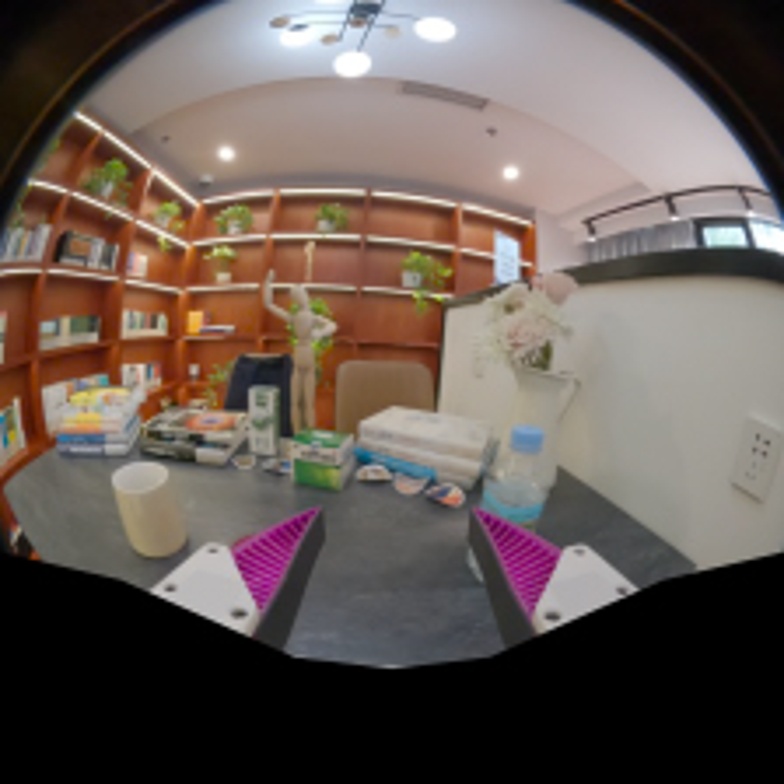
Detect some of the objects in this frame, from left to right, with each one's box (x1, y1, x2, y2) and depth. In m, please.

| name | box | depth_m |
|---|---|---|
| book | [144, 410, 248, 444] | 0.517 |
| green potted plant | [203, 245, 238, 284] | 2.074 |
| green potted plant | [203, 360, 234, 410] | 2.235 |
| green potted plant | [214, 203, 252, 234] | 1.988 |
| green and white box | [248, 385, 280, 455] | 0.540 |
| wooden mannequin figure | [262, 270, 336, 434] | 0.521 |
| green and white box | [290, 430, 354, 466] | 0.452 |
| green potted plant | [315, 203, 346, 234] | 2.155 |
| beige chair | [336, 360, 434, 438] | 1.170 |
| book | [357, 406, 494, 462] | 0.516 |
| green potted plant | [402, 252, 452, 315] | 2.271 |
| white flower vase | [402, 270, 420, 290] | 2.271 |
| clear plastic water bottle | [469, 424, 546, 581] | 0.251 |
| white flower vase | [508, 368, 578, 490] | 0.453 |

